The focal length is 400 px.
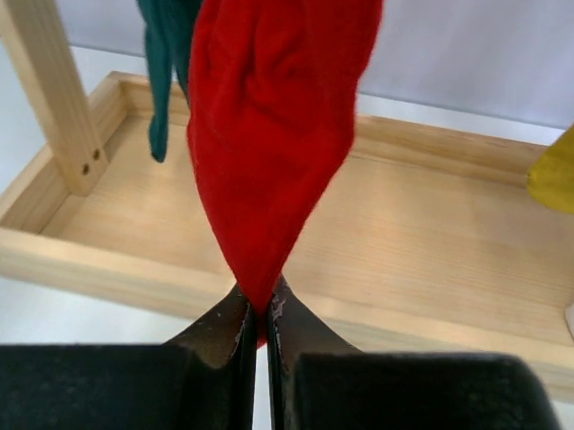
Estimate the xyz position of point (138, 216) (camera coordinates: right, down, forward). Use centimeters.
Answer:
(-13.6, 0.1, 36.0)

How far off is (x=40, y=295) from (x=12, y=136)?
8.54 inches

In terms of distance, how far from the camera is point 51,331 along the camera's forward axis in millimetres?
288

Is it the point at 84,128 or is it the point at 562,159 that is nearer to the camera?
the point at 562,159

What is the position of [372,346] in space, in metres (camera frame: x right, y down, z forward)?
(0.060, 0.092, 0.280)

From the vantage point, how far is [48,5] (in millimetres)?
270

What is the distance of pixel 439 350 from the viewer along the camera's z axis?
264mm

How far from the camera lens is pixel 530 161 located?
0.405 metres

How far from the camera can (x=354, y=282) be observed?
13.23 inches

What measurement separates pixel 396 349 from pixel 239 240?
0.211 metres

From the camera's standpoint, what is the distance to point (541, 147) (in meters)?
0.402

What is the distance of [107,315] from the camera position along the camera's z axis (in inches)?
11.80

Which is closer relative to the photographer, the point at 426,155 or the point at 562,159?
the point at 562,159

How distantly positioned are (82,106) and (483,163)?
1.277ft

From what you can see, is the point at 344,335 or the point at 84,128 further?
the point at 84,128

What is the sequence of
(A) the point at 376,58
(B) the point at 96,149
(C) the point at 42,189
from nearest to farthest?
(C) the point at 42,189
(B) the point at 96,149
(A) the point at 376,58

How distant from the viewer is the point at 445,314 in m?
0.324

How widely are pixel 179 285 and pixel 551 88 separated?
52.2 cm

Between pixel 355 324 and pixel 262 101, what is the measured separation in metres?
0.198

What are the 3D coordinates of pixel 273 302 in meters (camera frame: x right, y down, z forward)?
(-0.004, 0.023, 0.104)

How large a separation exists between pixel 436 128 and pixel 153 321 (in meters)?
0.323

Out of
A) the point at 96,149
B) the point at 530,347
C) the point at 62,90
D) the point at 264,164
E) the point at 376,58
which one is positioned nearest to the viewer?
the point at 264,164

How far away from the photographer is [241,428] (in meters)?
0.062
